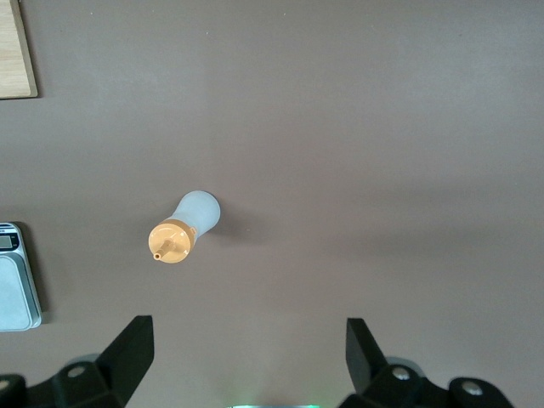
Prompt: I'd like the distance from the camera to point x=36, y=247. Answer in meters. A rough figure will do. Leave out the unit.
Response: 0.59

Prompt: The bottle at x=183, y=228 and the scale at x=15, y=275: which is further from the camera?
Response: scale

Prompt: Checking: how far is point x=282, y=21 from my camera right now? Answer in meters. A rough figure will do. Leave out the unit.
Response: 0.48

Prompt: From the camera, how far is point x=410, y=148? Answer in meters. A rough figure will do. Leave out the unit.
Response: 0.52

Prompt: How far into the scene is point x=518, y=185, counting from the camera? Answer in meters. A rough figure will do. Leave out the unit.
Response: 0.54

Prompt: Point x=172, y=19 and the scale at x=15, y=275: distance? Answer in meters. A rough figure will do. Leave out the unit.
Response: 0.50

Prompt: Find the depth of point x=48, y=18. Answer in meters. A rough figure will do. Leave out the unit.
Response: 0.49

